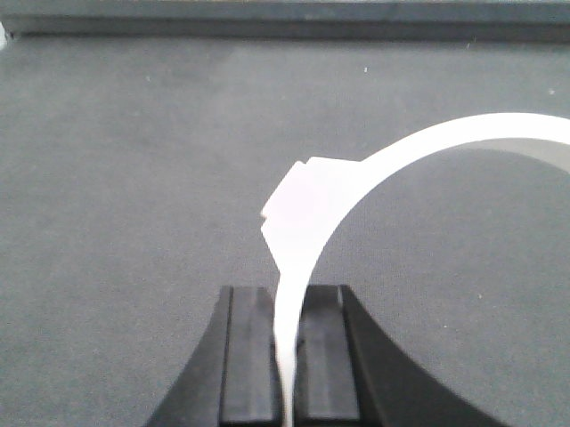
depth reading for pixel [465, 52] - 0.820 meters.
camera-to-pixel [392, 153] distance - 0.114 meters.
pixel [360, 123] depth beyond pixel [429, 283] - 0.223 meters.
spatial distance pixel [360, 123] to pixel [252, 47] - 0.338 meters.
